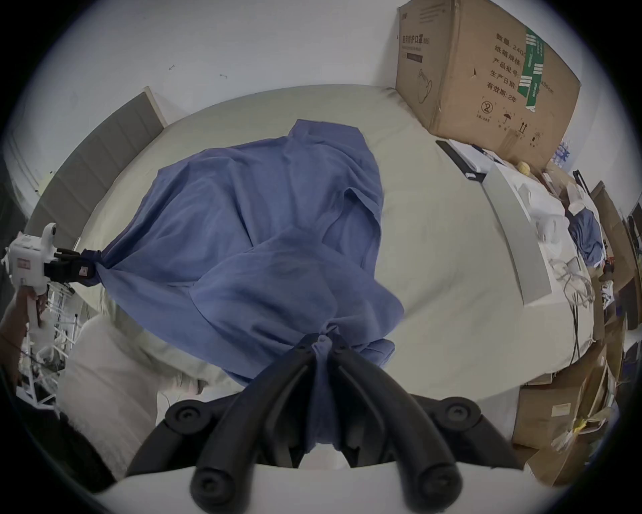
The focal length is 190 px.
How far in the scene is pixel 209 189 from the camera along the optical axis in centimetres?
29.6

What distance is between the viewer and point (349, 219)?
25.3 centimetres

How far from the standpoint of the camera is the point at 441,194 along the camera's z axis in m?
0.285

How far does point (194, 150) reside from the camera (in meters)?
0.447

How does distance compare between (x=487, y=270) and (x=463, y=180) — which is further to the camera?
(x=463, y=180)

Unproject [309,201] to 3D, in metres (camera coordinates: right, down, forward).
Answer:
(-0.016, -0.078, 0.258)

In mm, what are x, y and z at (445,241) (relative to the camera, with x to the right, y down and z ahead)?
(184, -24, 242)

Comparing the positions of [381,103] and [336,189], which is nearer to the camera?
[336,189]

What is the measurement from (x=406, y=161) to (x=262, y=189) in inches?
11.15

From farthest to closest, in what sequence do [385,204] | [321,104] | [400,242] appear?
[321,104] → [385,204] → [400,242]

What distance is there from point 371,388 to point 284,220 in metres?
0.226

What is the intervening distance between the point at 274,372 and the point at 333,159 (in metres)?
0.312

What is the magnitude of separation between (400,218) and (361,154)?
0.501 ft

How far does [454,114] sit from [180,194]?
0.697m

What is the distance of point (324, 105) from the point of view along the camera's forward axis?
508 millimetres

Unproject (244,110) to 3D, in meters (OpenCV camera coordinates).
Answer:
(-0.307, -0.592, 0.578)

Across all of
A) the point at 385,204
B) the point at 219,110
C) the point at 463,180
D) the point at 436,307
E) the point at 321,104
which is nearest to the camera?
the point at 436,307

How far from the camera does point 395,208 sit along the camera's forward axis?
0.273 m

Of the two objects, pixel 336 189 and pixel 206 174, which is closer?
pixel 336 189

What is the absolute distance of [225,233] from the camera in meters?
0.243

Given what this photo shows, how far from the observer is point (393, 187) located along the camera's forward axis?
11.64 inches

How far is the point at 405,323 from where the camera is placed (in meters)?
0.196

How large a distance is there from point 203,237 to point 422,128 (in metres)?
0.605
